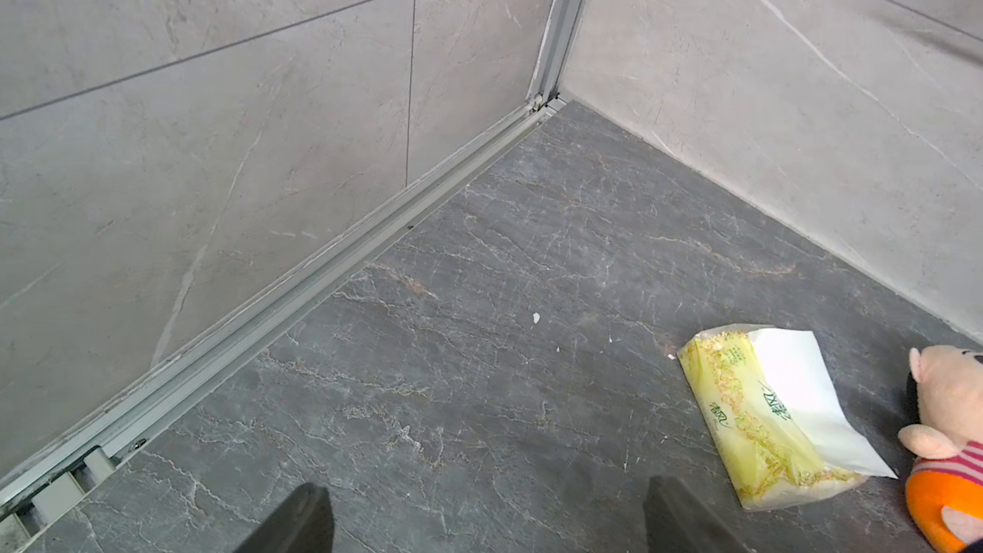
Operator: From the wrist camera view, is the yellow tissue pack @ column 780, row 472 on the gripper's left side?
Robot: no
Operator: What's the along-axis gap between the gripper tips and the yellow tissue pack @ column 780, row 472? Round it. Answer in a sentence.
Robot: Only counting the approach direction, the yellow tissue pack @ column 780, row 472 is forward of the fingertip plane by 6 in.
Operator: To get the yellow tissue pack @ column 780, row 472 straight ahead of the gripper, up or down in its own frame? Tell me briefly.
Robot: Move the gripper down.
